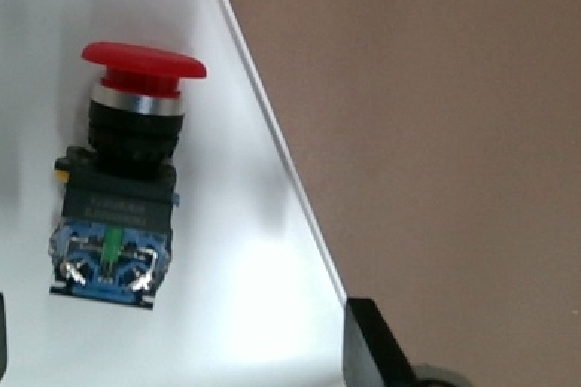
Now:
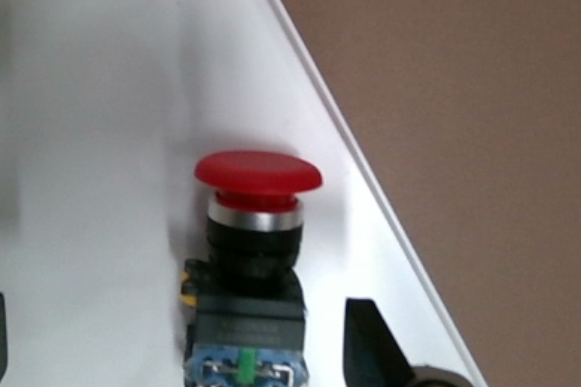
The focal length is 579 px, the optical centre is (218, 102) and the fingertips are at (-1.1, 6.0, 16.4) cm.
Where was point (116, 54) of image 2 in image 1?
out of view
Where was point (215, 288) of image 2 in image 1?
[90, 167]
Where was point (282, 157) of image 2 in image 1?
[174, 52]
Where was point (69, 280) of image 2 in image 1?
out of view
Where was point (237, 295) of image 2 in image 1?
[110, 174]
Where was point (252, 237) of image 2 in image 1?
[131, 118]
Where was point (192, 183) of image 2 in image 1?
[80, 65]
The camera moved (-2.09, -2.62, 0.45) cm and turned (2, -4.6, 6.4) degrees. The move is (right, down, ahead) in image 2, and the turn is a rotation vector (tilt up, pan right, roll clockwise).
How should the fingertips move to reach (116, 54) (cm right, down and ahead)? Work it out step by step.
In image 1: out of view, so can't triangulate
Depth ≈ 19.2 cm
Right of the camera = (x − centre x) × depth ÷ focal length = (116 − 218) × 19.2 ÷ 579 = -3.4 cm
Down from the camera = (y − centre y) × depth ÷ focal length = (54 − 102) × 19.2 ÷ 579 = -1.6 cm
Offset = (right, down, depth) − fingertips = (-3.4, -1.6, 19.2) − (-1.1, 6.0, 16.4) = (-2.3, -7.6, 2.8) cm
Is that point where the fingertips would close? no
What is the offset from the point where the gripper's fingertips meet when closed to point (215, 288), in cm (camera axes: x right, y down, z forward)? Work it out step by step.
In image 1: (90, 167)
Lens distortion: small
With the camera's turn undone = (90, 167) rotated by (-2, 4.6, -6.4) degrees = (146, 198)
Shift in y = 198 − 288 = -90 px
Pixels from centre = 198 − 102 = 96 px
Depth = (focal length × move down − pixels from centre × move ahead) ÷ shift = (579 × (-2.62) − 96 × 0.45) ÷ (-90) = (-1516.98 − 43.2) ÷ (-90) = -1560.18 ÷ (-90) = 17.3 cm
Right of the camera = (x − centre x) × depth ÷ focal length = (215 − 218) × 17.3 ÷ 579 = -0.1 cm
Down from the camera = (y − centre y) × depth ÷ focal length = (288 − 102) × 17.3 ÷ 579 = 5.6 cm
Offset = (right, down, depth) − fingertips = (-0.1, 5.6, 17.3) − (-1.1, 6.0, 16.4) = (1.0, -0.4, 0.9) cm
Is that point where the fingertips would close? maybe
